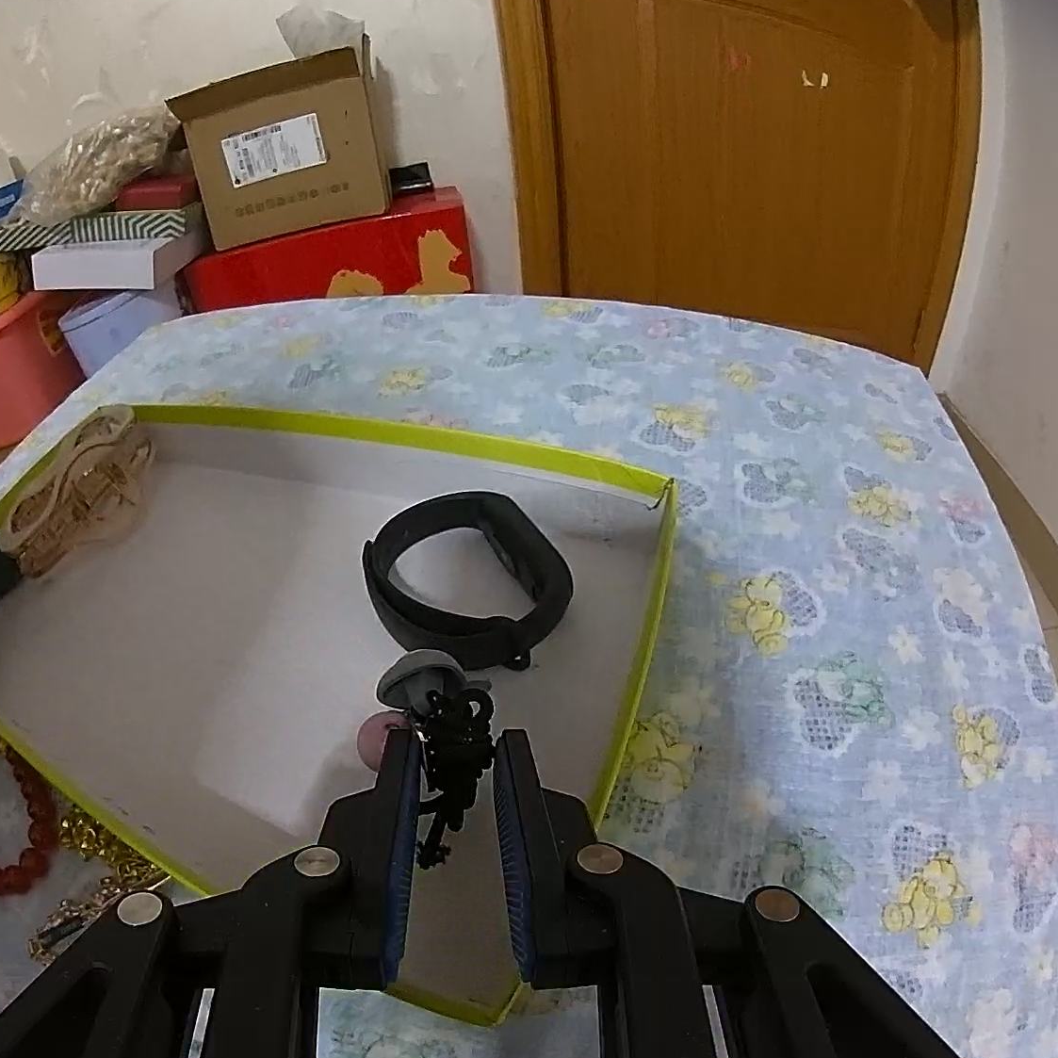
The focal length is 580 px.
[request] 100 mm wide hole, the black wristband pass or not
Return a boolean.
[reply] true
